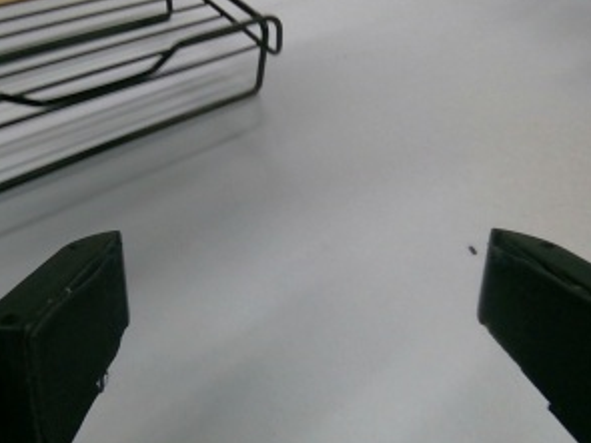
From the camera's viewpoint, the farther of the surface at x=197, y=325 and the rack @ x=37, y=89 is the rack @ x=37, y=89.
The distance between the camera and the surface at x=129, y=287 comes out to 0.171 meters.
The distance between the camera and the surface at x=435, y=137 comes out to 0.258 meters.
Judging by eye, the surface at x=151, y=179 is 0.209 meters from the camera.
